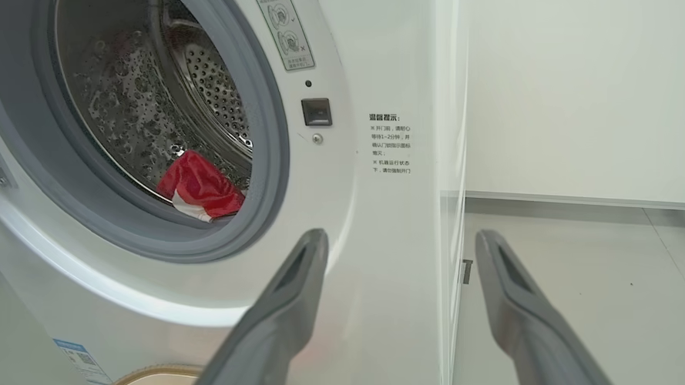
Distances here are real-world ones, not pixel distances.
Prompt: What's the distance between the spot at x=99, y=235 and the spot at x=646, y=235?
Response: Best guess: 97.7 cm.

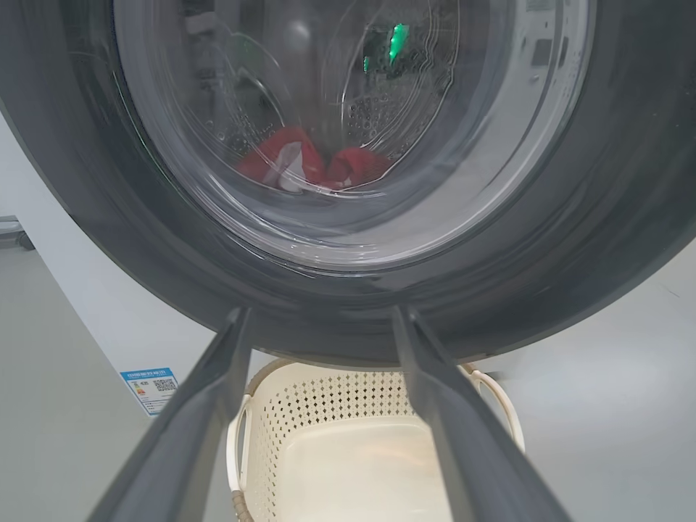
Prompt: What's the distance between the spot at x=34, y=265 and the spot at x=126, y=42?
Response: Best guess: 82.4 cm.

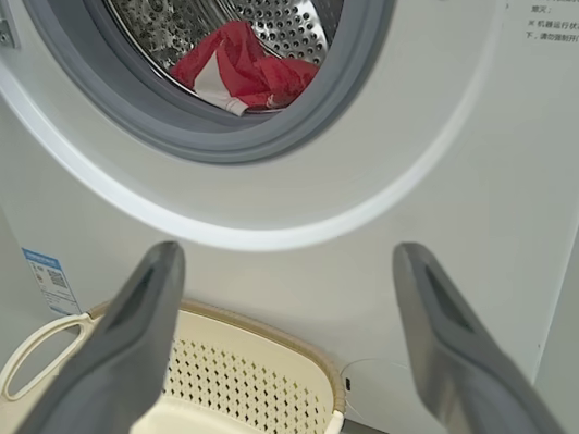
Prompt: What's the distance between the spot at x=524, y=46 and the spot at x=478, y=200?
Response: Best guess: 9.6 cm.

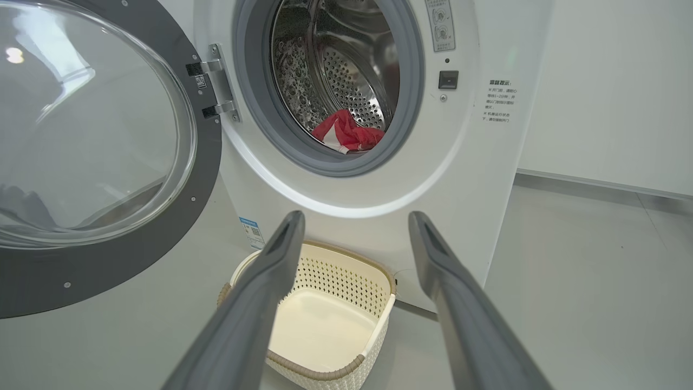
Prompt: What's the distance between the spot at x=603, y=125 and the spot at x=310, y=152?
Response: Best guess: 77.2 cm.

